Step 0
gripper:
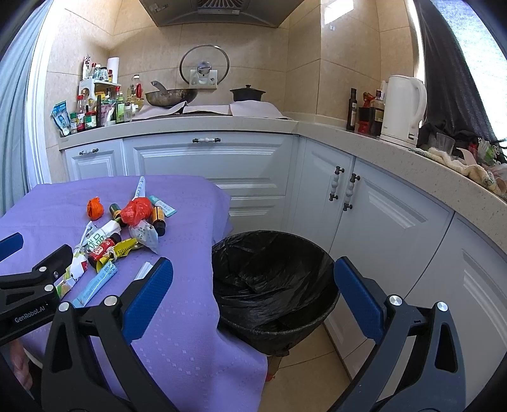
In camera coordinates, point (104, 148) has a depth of 0.664 meters.
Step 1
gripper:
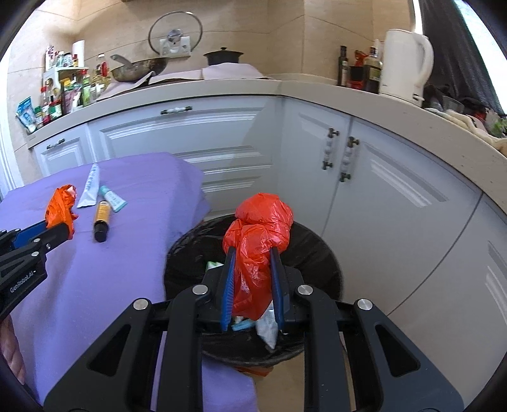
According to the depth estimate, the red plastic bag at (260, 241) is 0.118 meters from the camera.
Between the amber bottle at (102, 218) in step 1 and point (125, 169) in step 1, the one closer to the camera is the amber bottle at (102, 218) in step 1.
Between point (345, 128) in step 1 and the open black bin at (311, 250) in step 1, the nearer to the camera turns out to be the open black bin at (311, 250) in step 1.
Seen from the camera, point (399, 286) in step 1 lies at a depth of 0.303 meters.
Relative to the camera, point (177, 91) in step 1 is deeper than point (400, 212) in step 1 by 0.257 meters.
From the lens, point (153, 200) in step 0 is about 0.374 meters away.
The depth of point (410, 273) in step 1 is 0.273 meters.
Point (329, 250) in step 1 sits 0.288 meters from the camera.
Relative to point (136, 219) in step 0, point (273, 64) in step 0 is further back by 0.837 meters.
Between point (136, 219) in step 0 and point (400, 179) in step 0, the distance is 0.523 meters.
